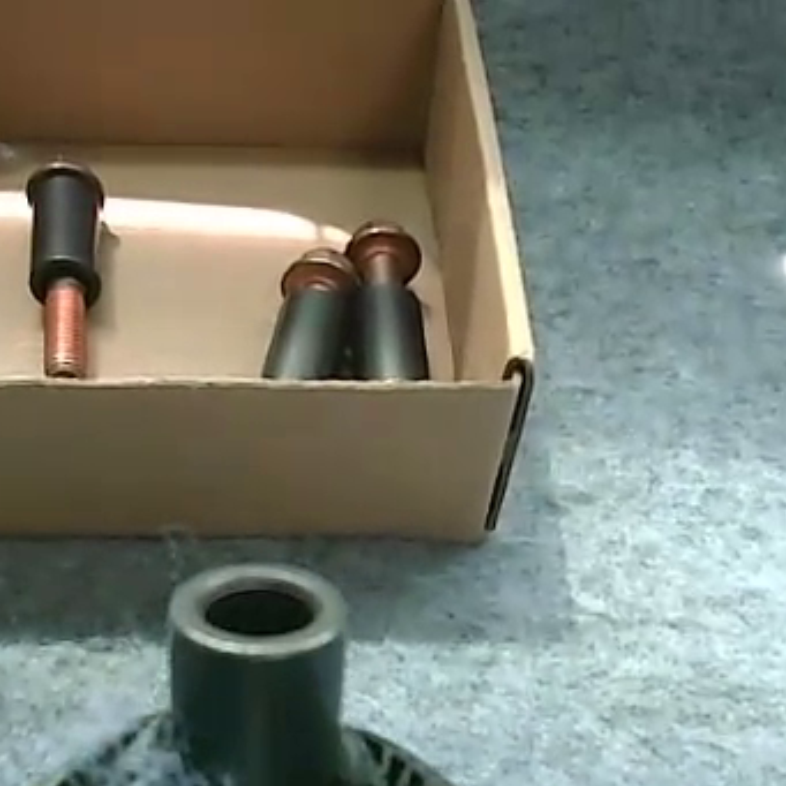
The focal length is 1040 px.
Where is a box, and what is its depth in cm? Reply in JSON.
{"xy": [247, 127], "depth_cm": 31.1}
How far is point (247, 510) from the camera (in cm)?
22.2
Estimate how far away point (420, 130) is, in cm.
31.3
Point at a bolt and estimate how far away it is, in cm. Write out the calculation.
Position in the image: (63, 192)
Edges: (31, 269), (95, 269)
Apparent size = 95 - 31 = 64 px
True size ≈ 1.6 cm
Depth = focal length × true size / apparent size = 1040 × 1.6 / 64 = 26.0 cm
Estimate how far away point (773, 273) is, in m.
0.29
